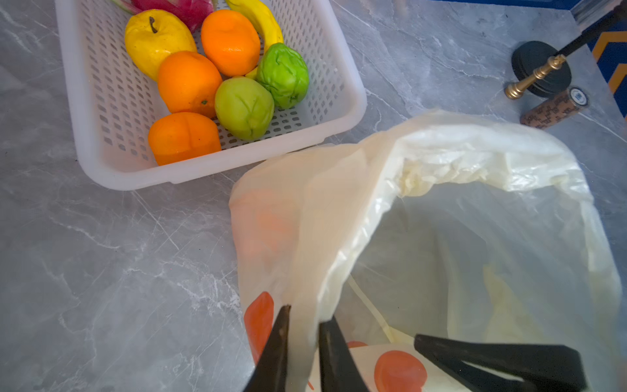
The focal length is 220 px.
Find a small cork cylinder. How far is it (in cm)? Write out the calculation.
Pixel: (540, 115)
Edge pixels: (548, 99), (560, 121)
Size in the image = √((560 − 548)² + (121 − 99)²) = 25 px
Actual size ≈ 3.9 cm
Depth = focal length × actual size ÷ size in the image = 220 × 3.9 ÷ 25 = 34.3 cm
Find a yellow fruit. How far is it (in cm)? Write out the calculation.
Pixel: (157, 36)
Edge pixels: (130, 58), (182, 21)
Size in the image = √((182 − 130)² + (58 − 21)²) = 64 px
Actual size ≈ 7.1 cm
Depth = focal length × actual size ÷ size in the image = 220 × 7.1 ÷ 64 = 24.4 cm
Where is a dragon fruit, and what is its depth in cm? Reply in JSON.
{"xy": [186, 12], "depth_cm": 28.6}
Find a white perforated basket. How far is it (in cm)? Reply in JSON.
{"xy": [116, 104], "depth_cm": 22.4}
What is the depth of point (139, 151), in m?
0.234
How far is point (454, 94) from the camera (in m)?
0.394
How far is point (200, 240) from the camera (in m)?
0.272
